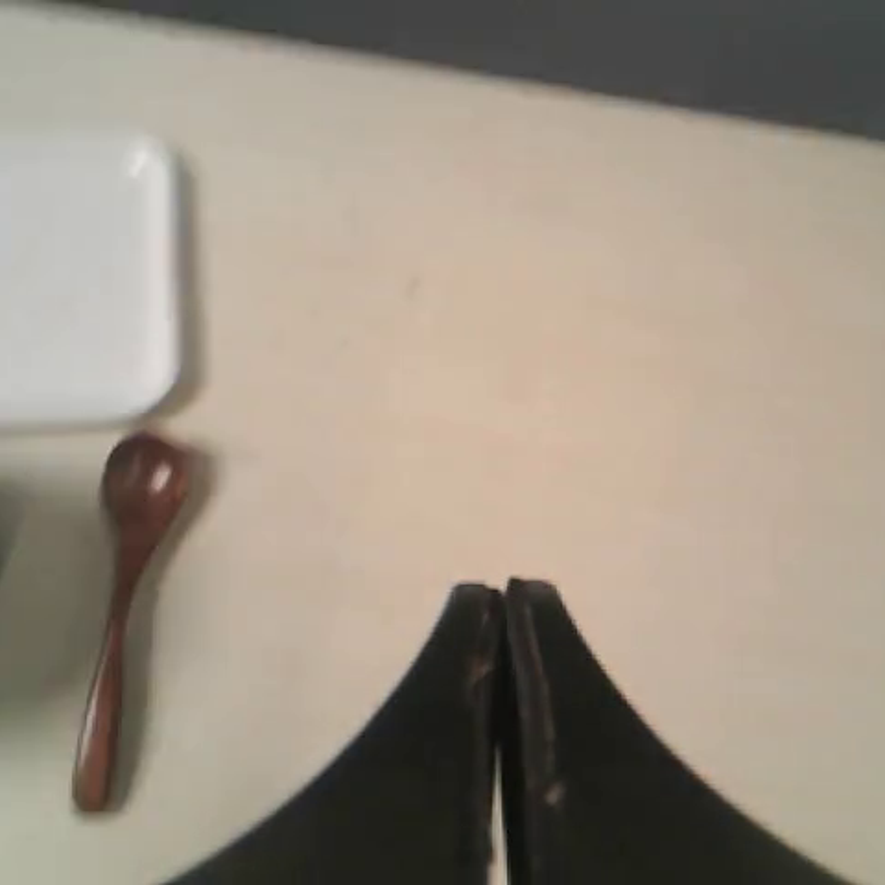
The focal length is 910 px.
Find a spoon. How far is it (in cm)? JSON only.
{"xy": [146, 474], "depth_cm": 43.8}
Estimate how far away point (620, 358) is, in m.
0.52
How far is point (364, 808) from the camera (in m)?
0.07
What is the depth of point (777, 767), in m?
0.43
